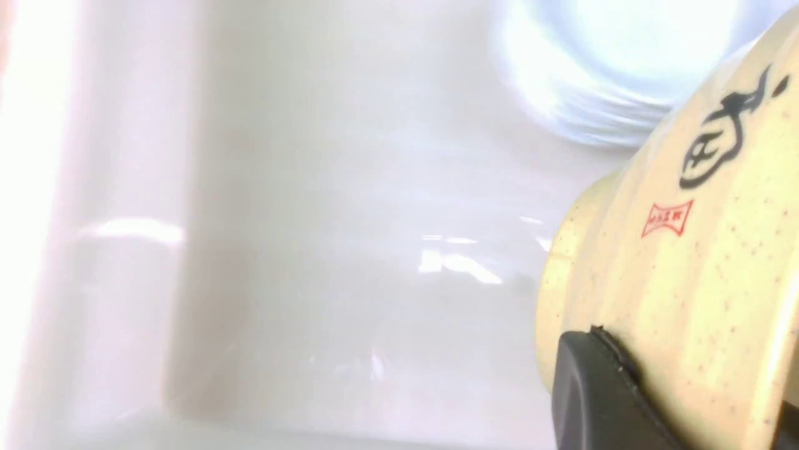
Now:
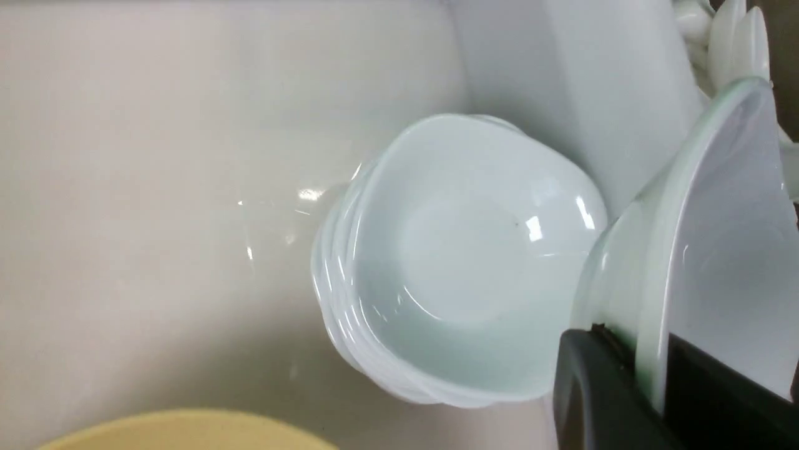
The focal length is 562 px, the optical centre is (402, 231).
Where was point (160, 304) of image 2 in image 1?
[412, 44]
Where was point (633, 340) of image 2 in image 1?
on the gripper
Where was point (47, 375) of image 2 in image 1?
[335, 58]
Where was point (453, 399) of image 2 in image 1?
[617, 99]
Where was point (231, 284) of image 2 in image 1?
[460, 49]
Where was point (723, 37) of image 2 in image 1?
out of view
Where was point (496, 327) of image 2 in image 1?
[662, 80]
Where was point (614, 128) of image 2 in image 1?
out of view
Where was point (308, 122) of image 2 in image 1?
out of view
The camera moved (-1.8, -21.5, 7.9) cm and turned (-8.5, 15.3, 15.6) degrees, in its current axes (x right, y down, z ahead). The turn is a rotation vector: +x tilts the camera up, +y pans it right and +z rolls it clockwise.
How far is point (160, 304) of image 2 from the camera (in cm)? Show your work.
Match in image 1: (412, 44)
Lens distortion: small
Corrected for the turn = (412, 44) rotated by (8.5, -15.3, -15.6) degrees = (186, -38)
Parallax in y = -38 - 304 = -342 px
Pixels from centre = -38 - 231 = -269 px
Depth = (focal length * move down - pixels from centre * move ahead) / parallax = (562 * (-21.5) - (-269) * 7.9) / (-342) = (-12083 - (-2125.1)) / (-342) = -9957.9 / (-342) = 29.1 cm
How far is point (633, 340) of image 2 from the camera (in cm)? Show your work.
Match in image 1: it moves with the camera, so can't triangulate
Depth by eye ≈ 10.6 cm
